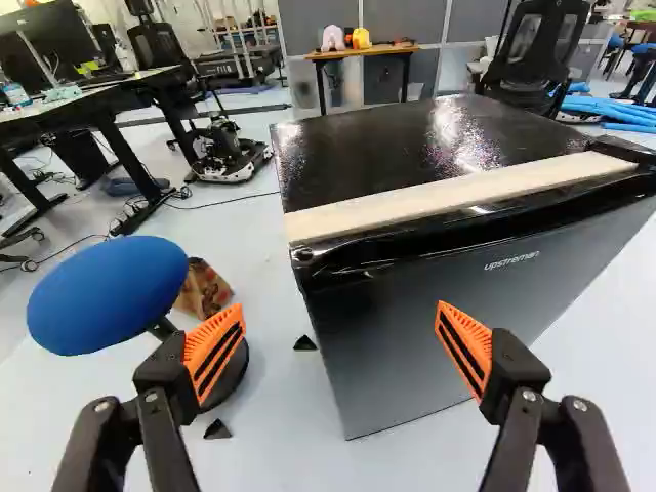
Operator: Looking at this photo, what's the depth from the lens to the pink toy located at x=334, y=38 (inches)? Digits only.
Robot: 85.1
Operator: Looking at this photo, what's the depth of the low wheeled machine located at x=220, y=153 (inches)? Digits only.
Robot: 78.3
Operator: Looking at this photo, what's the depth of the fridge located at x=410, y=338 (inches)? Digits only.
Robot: 13.5
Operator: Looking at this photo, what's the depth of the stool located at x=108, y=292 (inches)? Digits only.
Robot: 18.3
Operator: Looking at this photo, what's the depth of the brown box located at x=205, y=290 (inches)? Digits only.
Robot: 39.2
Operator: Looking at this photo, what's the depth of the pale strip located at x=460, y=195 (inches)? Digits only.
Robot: 10.0
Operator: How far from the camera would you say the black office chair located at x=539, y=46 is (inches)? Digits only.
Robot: 49.6
